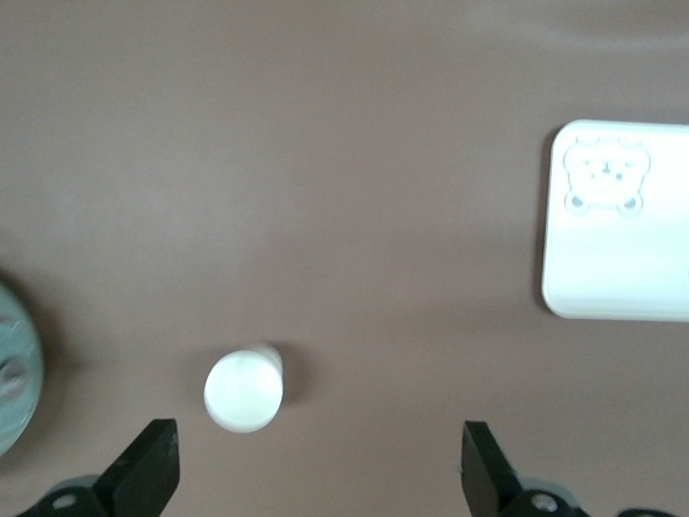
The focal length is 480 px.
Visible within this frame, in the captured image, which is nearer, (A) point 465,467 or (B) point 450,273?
(A) point 465,467

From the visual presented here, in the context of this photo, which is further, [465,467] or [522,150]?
[522,150]

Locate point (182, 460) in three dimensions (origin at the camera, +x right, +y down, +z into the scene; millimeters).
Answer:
(-192, 240, 570)

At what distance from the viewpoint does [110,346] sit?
560mm

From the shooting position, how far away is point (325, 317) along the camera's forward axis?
0.560 meters

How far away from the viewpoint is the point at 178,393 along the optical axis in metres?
0.565

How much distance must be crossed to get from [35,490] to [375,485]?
405 millimetres

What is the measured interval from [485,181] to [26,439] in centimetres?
61.5

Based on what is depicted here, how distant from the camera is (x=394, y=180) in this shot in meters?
0.550

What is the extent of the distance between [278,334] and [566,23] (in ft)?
1.582

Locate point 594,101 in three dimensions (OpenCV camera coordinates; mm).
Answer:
(286, -179, 546)

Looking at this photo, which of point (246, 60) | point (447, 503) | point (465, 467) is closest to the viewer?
point (465, 467)

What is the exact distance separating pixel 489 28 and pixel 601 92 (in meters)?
0.148

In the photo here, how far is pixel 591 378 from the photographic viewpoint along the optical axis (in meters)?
0.568

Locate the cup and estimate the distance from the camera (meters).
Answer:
[246,390], 0.489 meters

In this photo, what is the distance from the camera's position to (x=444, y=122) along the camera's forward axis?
1.791ft

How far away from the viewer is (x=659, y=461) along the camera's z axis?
57.6 centimetres

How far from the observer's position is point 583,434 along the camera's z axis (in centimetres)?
57.3
